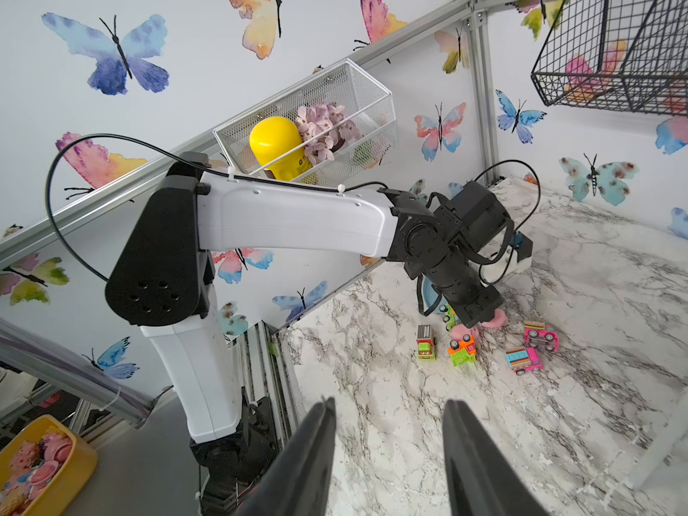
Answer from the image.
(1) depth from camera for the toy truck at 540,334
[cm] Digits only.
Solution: 44.6
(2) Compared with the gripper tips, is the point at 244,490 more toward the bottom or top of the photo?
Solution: bottom
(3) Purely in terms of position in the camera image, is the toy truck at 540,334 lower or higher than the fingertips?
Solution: higher
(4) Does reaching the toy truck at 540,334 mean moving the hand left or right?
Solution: right
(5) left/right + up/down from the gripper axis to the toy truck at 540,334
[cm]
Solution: right 24.3 and down 21.1
